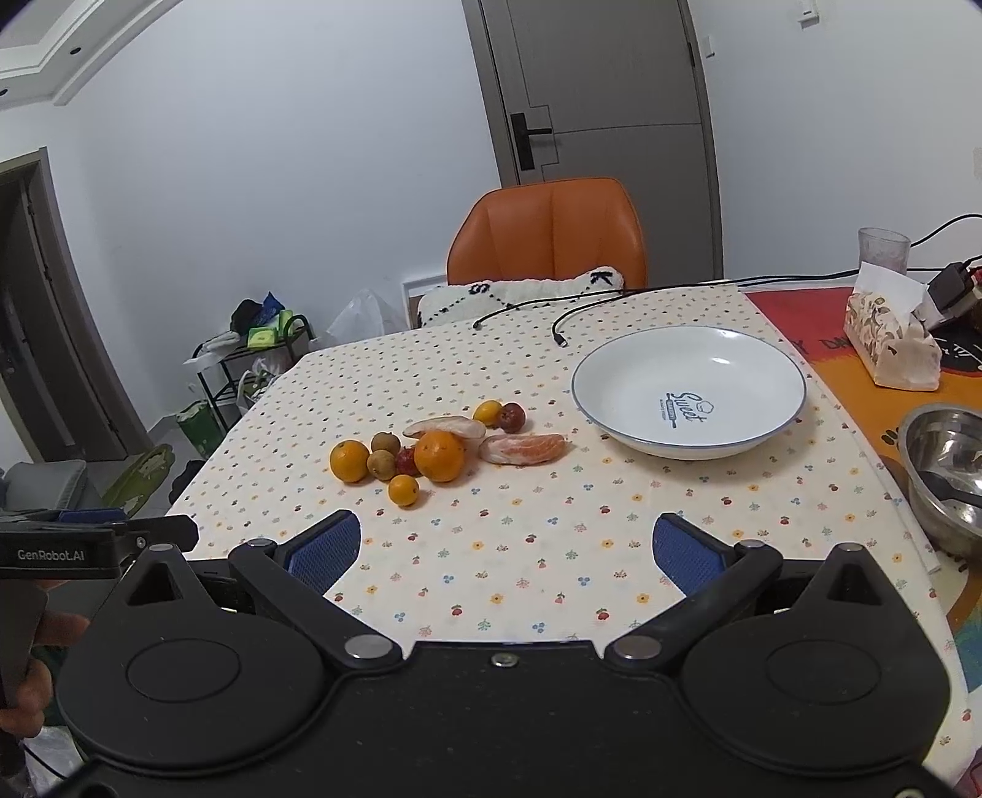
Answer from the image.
In this picture, the white bowl at (673, 391) is positioned, with respect to the small yellow fruit at (404, 488), to the right.
Relative to the small yellow fruit at (404, 488), the small orange at (441, 455) is, in the camera's directions, 29 mm right, 26 mm up and 10 mm forward.
